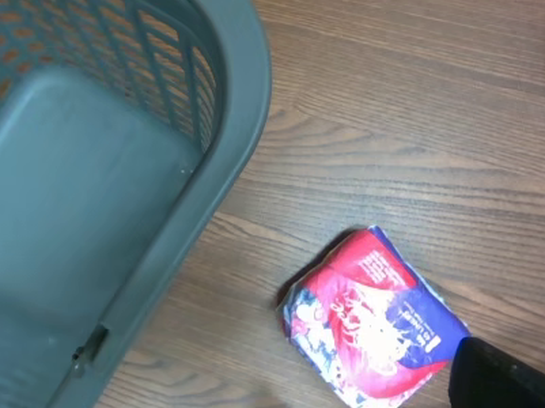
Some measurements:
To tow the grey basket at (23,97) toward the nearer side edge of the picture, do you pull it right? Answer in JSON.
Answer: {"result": "no"}
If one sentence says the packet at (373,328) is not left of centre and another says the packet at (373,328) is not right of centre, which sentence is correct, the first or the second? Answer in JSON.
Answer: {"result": "the first"}
